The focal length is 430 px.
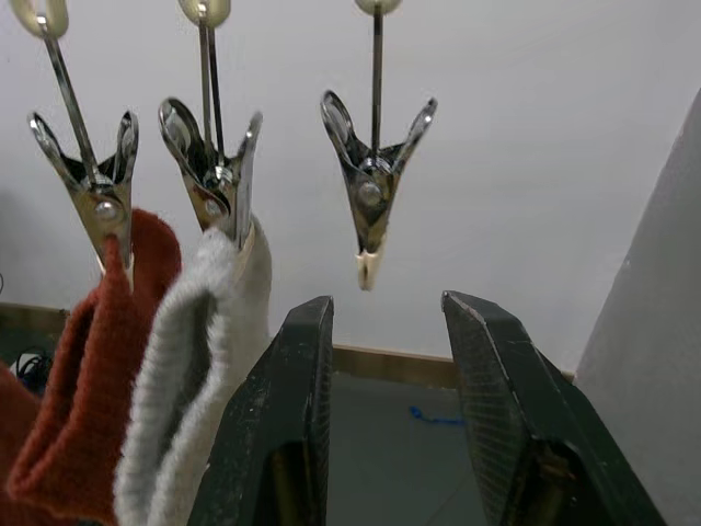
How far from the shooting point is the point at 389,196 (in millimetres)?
181

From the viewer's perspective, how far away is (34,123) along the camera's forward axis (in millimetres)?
166

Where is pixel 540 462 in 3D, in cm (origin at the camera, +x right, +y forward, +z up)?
(2.8, 6.1, -2.9)

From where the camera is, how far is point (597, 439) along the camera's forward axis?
0.060 m

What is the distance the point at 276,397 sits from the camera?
0.216ft

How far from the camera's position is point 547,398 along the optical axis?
0.064 metres

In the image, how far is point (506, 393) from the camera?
0.067 metres

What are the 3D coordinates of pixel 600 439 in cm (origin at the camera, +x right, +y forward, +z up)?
(3.6, 6.1, -2.6)

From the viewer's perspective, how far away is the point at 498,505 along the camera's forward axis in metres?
0.069

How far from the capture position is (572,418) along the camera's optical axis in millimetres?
62

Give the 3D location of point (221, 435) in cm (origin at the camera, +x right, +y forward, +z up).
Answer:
(-1.9, 6.4, -2.7)

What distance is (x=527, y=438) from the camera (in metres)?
0.060
